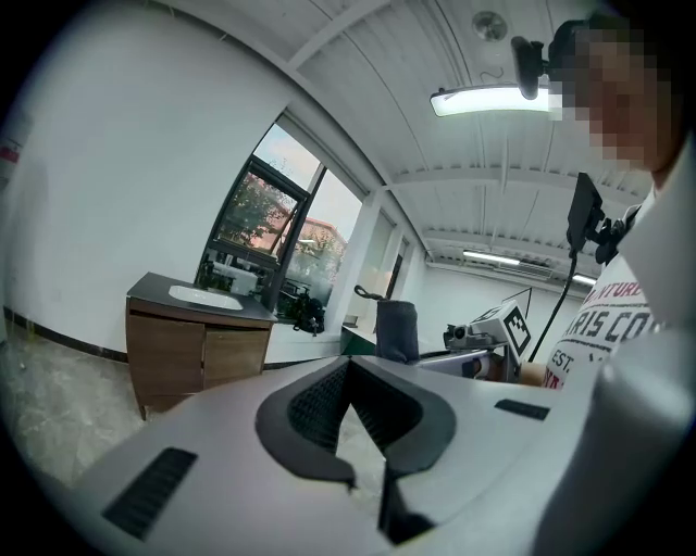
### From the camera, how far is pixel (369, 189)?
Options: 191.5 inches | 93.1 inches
93.1 inches

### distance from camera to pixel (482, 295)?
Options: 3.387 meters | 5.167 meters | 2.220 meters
3.387 meters

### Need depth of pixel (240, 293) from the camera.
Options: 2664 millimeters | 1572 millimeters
1572 millimeters

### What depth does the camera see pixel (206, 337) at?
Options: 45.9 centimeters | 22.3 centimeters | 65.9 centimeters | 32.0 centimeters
65.9 centimeters

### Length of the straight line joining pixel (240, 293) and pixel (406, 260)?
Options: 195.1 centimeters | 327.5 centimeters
327.5 centimeters

